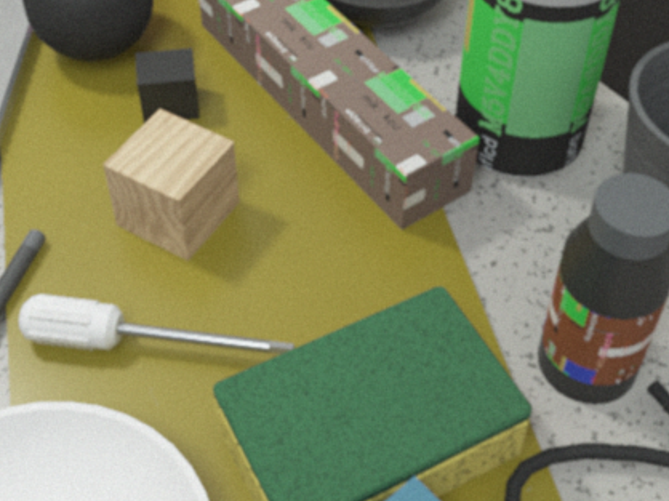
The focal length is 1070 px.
Need depth of the sponge located at <368, 420> from the camera.
(A) 21.2 cm (B) 74.3 cm (C) 39.6 cm (D) 11.3 cm
=> (C) 39.6 cm
Estimate depth: the bottle located at <610, 290>.
(A) 14.6 cm (B) 63.1 cm (C) 38.7 cm (D) 23.7 cm
=> (C) 38.7 cm
How far away does pixel <250, 53> sit from the point where this was shot?
(A) 55.0 cm (B) 384.6 cm (C) 105.1 cm (D) 201.1 cm
=> (A) 55.0 cm
Is the gap between the camera and the box located at <338, 87> smaller than 30 cm?
(A) No (B) Yes
=> (A) No
Pixel <15, 226> — depth?
(A) 34.3 cm (B) 49.8 cm (C) 23.7 cm (D) 72.2 cm
=> (B) 49.8 cm
